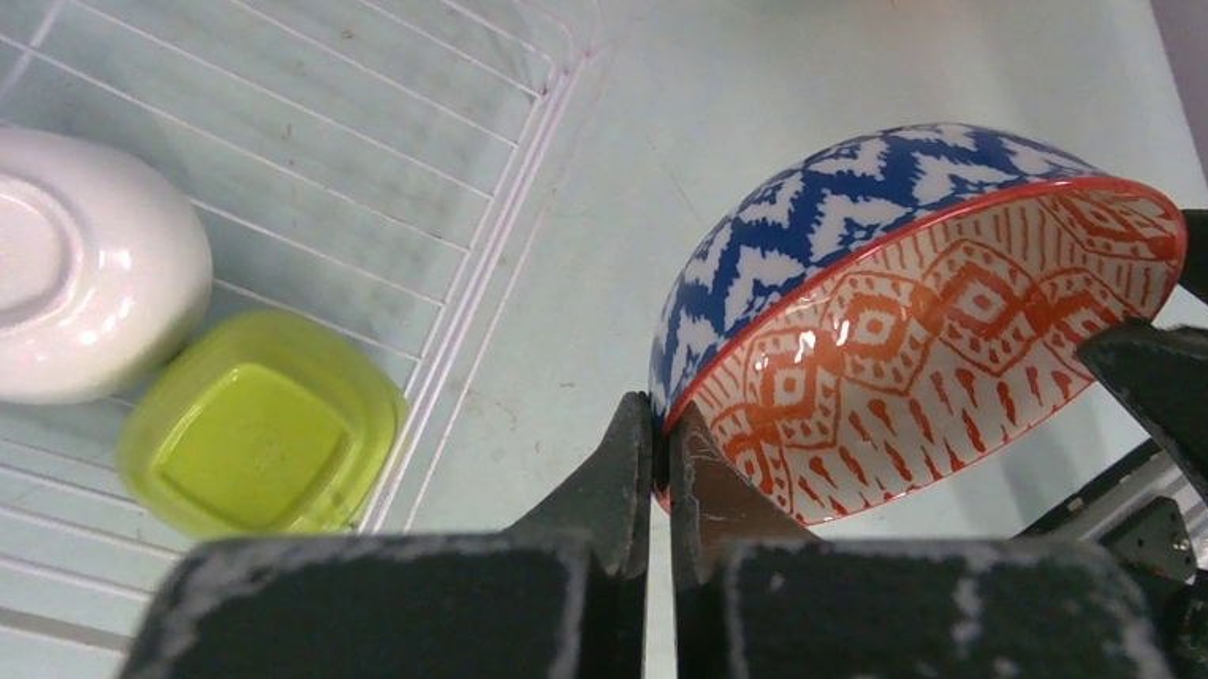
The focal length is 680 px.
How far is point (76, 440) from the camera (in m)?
0.30
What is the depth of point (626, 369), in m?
0.39
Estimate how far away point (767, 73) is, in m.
0.42
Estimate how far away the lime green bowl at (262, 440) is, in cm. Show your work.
Physical span ≈ 9.2 cm
Opposite edges: (156, 382), (371, 489)
Apparent span = √((371 − 156)² + (489 − 382)²) = 240 px
Depth = focal length × physical span ÷ apparent span = 680 × 9.2 ÷ 240 = 26.1 cm
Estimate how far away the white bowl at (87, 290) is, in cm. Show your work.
Physical span ≈ 9.6 cm
Opposite edges: (106, 147), (106, 394)
Apparent span = 394 − 147 = 247 px
Depth = focal length × physical span ÷ apparent span = 680 × 9.6 ÷ 247 = 26.4 cm
